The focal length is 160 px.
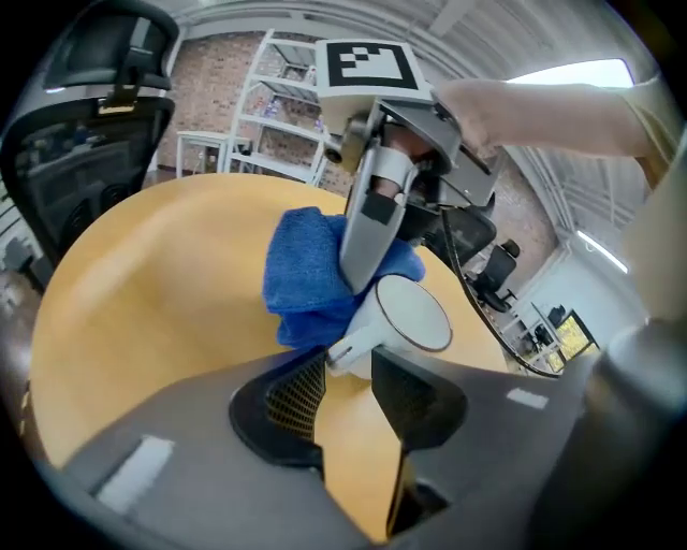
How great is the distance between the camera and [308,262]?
11.7 centimetres

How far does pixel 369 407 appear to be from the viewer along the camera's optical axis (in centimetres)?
13.7

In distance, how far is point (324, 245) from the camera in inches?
4.73

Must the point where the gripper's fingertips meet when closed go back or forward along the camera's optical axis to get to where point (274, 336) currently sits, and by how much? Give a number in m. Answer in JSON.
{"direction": "forward", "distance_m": 0.050}

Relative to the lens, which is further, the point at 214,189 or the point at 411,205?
the point at 214,189

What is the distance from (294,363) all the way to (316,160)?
1.72 meters

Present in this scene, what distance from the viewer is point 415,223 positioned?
5.38 inches

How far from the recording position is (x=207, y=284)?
0.541 ft

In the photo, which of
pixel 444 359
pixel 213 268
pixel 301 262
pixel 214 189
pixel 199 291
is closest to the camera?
pixel 301 262

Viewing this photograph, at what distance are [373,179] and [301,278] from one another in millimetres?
86

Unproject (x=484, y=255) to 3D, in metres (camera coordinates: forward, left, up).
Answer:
(2.110, -2.187, 0.234)

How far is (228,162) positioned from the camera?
1.30m

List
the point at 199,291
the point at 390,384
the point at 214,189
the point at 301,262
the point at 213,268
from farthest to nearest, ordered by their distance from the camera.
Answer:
the point at 214,189, the point at 213,268, the point at 199,291, the point at 301,262, the point at 390,384

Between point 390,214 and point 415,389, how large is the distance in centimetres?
9.9

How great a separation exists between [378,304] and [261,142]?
2.59 m

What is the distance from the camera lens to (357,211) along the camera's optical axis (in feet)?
0.35

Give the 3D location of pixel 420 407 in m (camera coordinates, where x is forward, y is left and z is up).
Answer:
(0.043, -0.025, -0.047)

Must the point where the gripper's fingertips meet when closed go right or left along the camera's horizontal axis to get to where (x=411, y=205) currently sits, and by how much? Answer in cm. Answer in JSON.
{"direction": "right", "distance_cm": 4.8}

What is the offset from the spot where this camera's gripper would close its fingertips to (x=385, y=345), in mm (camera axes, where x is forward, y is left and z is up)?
(-35, -12, 16)

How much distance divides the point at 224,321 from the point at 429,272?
1.630 ft

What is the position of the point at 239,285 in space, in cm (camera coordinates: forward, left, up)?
(18.7, 13.8, -2.0)

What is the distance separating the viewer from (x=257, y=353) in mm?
138

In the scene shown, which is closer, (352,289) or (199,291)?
(352,289)

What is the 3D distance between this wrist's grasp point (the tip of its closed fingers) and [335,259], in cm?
6.4

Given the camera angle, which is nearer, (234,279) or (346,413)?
(346,413)

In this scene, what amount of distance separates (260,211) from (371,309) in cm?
37.1

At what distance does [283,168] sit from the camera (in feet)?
4.73
